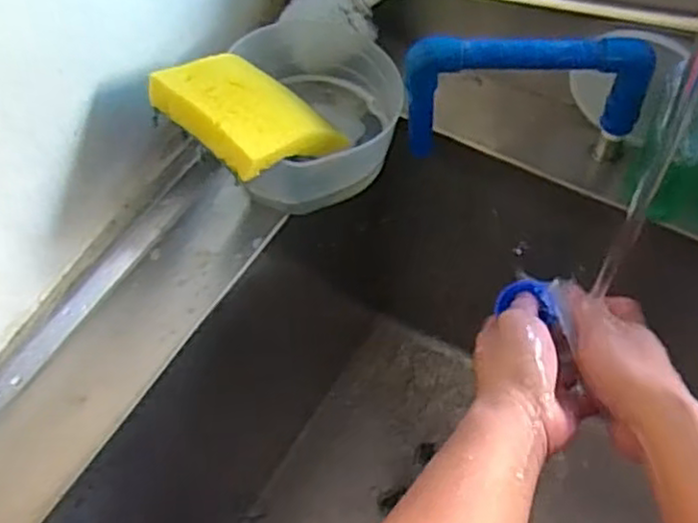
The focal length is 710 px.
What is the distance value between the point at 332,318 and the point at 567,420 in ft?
1.66

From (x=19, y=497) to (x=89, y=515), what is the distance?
5.0 centimetres

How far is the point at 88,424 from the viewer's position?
493 mm

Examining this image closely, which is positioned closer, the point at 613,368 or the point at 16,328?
the point at 613,368

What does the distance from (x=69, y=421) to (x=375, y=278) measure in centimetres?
47.0

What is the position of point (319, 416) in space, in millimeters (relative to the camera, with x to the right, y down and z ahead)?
(-37, 194, 894)

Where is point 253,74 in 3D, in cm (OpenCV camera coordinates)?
(-6.9, -13.7, 52.7)

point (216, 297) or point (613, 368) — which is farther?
point (216, 297)

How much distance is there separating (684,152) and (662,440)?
21.2cm

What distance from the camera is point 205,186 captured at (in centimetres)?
59.1

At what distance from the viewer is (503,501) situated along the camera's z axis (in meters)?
0.36

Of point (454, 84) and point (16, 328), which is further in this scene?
point (454, 84)

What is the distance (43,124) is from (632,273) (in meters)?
0.71

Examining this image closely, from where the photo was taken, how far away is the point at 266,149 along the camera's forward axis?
1.582ft

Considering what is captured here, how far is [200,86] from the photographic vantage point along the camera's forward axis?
497mm

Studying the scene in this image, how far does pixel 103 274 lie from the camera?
0.55 meters

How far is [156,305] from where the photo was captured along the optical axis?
0.54 meters

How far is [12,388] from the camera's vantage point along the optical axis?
50.5cm

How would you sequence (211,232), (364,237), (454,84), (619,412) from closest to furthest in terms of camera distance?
1. (619,412)
2. (211,232)
3. (454,84)
4. (364,237)

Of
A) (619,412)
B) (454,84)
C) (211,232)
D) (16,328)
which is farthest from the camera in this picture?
(454,84)

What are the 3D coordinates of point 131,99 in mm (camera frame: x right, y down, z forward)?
(-159, -119, 534)

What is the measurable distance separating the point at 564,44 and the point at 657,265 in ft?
1.56

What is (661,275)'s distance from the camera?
0.88 m
